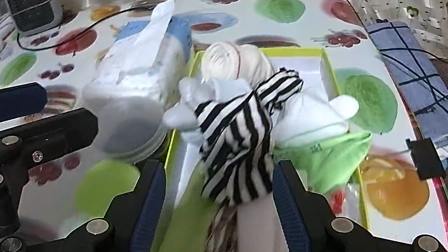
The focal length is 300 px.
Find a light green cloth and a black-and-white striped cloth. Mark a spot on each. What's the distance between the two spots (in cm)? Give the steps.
Light green cloth: pixel (330, 161), depth ≈ 20.4 cm
Black-and-white striped cloth: pixel (235, 152), depth ≈ 18.9 cm
Offset across the image ≈ 7.2 cm
Depth offset = 20.4 − 18.9 = 1.5 cm
Total distance = √(offset across the image² + depth offset²) = √(7.2² + 1.5²) = 7.4 cm
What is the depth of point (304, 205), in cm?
8.9
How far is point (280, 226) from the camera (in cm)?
16.9
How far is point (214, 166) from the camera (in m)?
0.20
